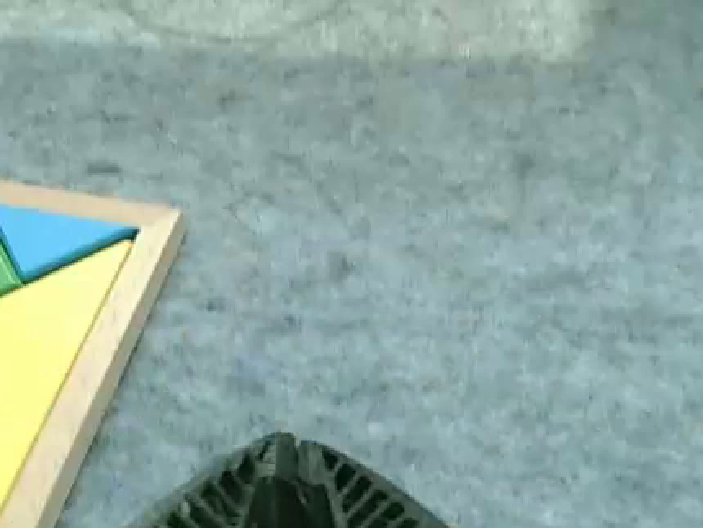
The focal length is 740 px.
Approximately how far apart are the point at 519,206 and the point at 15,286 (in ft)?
0.479

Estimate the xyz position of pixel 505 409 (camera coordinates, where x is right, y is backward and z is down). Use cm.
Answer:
(3.9, -18.5, 3.7)

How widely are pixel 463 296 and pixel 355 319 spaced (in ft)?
0.102

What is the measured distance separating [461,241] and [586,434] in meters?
0.066

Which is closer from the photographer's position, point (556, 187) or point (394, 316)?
point (394, 316)

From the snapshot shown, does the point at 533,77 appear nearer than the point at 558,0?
Yes

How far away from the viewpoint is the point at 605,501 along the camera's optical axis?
6.73 inches

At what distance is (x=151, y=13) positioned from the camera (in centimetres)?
28.9

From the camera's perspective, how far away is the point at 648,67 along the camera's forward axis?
0.856 feet

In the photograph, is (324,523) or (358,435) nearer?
(324,523)

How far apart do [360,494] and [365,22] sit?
0.213 metres

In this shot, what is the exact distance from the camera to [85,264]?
0.205 metres

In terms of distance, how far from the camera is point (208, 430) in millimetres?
184

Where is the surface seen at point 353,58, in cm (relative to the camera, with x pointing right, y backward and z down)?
(0.1, -27.0, -7.3)

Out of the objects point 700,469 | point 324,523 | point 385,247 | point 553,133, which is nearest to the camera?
point 324,523

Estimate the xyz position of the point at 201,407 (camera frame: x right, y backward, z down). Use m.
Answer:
(-0.039, -0.188, 0.037)

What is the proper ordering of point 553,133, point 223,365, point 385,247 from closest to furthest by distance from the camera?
point 223,365
point 385,247
point 553,133

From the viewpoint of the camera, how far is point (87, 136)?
24.9 centimetres

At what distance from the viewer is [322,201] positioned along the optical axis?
0.229 m

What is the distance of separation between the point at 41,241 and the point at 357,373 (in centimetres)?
9.7

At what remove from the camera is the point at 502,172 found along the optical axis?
23.3 cm

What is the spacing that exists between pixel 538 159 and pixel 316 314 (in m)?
0.089

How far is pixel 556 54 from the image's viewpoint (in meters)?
0.267
